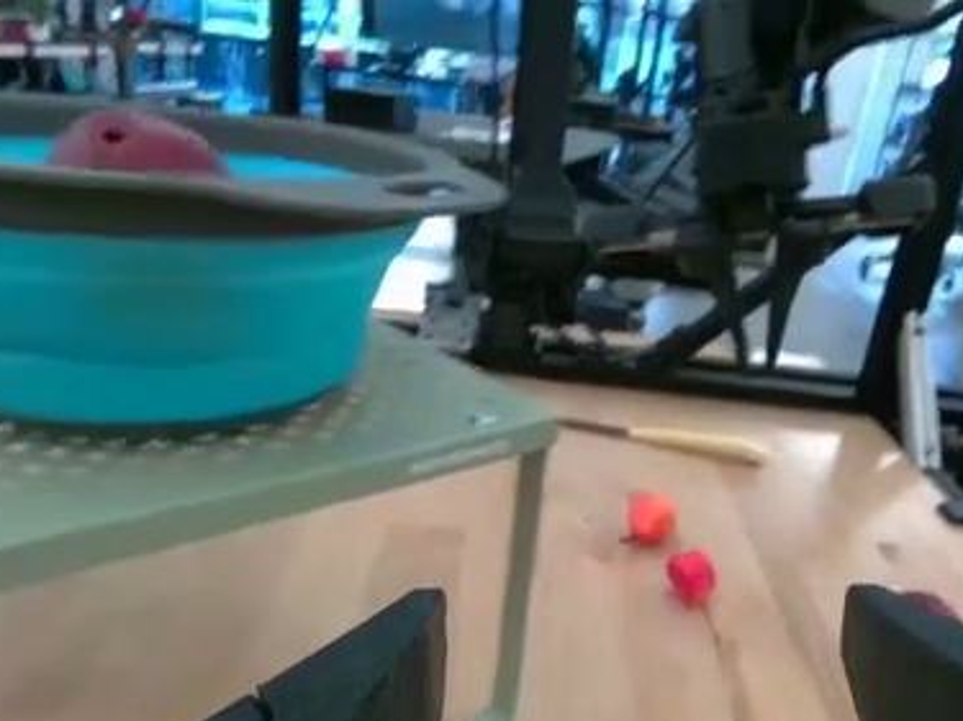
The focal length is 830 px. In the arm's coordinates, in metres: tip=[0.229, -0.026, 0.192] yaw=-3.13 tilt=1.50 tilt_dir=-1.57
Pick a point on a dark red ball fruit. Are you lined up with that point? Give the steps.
Dark red ball fruit: pixel (121, 139)
Going straight down, the gripper lands: below the image
Gap right in the image: about -0.121 m
Gap up in the image: about 0.117 m
Image right, in the arm's axes = (cos(yaw), sin(yaw)) = (cos(-3.13), sin(-3.13)) = (-1.000, -0.012)
Image up, in the arm's axes = (-sin(yaw), cos(yaw)) = (0.012, -1.000)
Move = gap right * image right + gap up * image up = -0.121 * (-1.000, -0.012) + 0.117 * (0.012, -1.000) = (0.122, -0.116) m
Goal = tip + move = (0.229, -0.026) + (0.122, -0.116) = (0.351, -0.142) m
Distance to move = sqrt(0.122^2 + (-0.116)^2) = 0.168 m
Lined up (within 0.02 m)? 0.168 >= 0.02, so no
